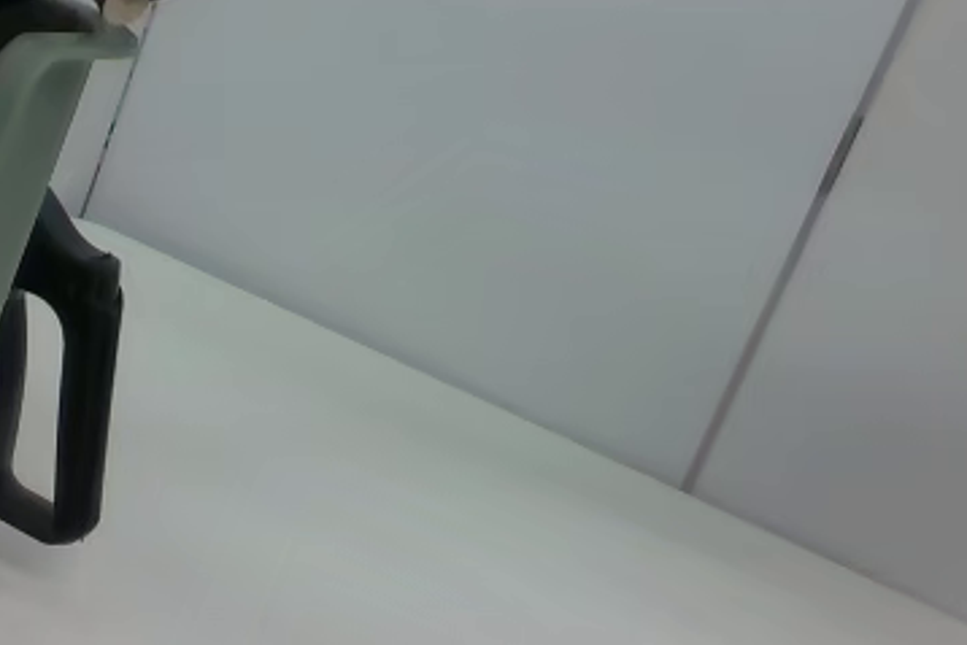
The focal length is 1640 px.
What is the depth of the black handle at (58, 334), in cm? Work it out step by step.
Physical span ≈ 9.9 cm
Endpoints: (31, 536), (74, 226)
Span in pixels = √((74 − 31)² + (536 − 226)²) = 313 px
Distance = focal length × physical span / span in pixels = 1640 × 9.9 / 313 = 51.9 cm
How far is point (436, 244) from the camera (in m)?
0.94
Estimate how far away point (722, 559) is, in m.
0.81
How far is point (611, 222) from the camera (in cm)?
90.4
